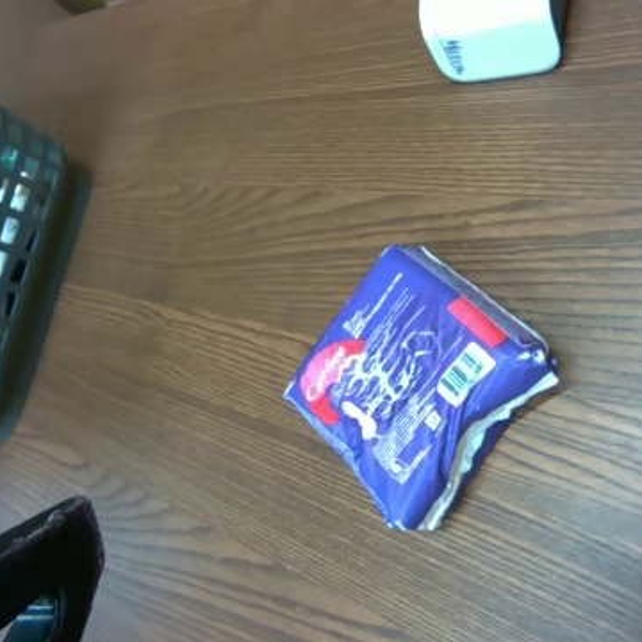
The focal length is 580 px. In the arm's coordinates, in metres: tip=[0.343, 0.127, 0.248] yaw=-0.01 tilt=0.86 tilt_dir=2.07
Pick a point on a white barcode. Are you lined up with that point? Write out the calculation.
White barcode: at (475, 362)
Going straight down, the gripper lands at: (615, 504)
Gap right in the picture ≈ -0.055 m
Gap up in the picture ≈ 0.073 m
Picture right, in the arm's axes = (cos(yaw), sin(yaw)) = (cos(-0.01), sin(-0.01)) = (1.000, -0.010)
Picture up, in the arm's axes = (-sin(yaw), cos(yaw)) = (0.010, 1.000)
Move = gap right × picture right + gap up × picture up = -0.055 × (1.000, -0.010) + 0.073 × (0.010, 1.000) = (-0.054, 0.074) m
Goal = tip + move = (0.343, 0.127) + (-0.054, 0.074) = (0.289, 0.201) m
Length of the move = √((-0.054)² + 0.074²) = 0.092 m
Lined up (within 0.02 m)? 0.092 ≥ 0.02, so no
